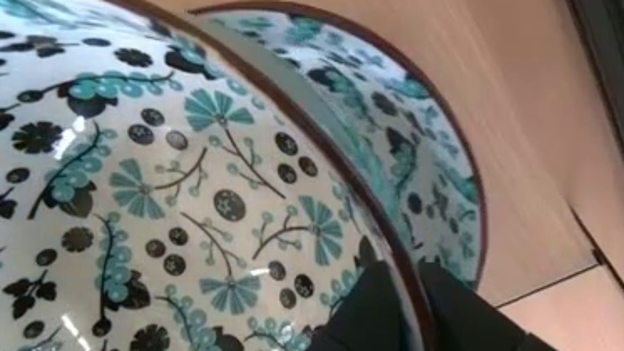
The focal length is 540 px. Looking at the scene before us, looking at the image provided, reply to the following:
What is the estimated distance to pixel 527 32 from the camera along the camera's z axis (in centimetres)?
20.0

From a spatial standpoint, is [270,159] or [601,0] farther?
[601,0]

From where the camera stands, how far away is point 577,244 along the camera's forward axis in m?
0.22

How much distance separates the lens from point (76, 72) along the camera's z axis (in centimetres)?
12.9

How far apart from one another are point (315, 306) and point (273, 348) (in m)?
0.02

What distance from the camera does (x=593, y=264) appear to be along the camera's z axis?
8.77 inches

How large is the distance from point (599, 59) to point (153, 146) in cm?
16.7

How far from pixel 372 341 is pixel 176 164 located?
0.09 m

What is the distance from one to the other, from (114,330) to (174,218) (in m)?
0.03

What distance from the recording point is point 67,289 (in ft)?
0.48

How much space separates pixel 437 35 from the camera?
196 millimetres

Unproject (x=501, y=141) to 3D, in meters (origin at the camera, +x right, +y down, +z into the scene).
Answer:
(0.072, -0.013, 0.203)

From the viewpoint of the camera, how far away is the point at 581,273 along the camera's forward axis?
0.23m

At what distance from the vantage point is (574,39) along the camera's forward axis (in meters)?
0.20

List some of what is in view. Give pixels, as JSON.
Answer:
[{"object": "like bowl", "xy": [437, 167]}]

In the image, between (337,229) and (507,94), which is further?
(507,94)

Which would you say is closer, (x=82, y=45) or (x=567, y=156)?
(x=82, y=45)

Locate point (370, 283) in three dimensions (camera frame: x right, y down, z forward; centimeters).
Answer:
(1.0, 1.8, 9.0)
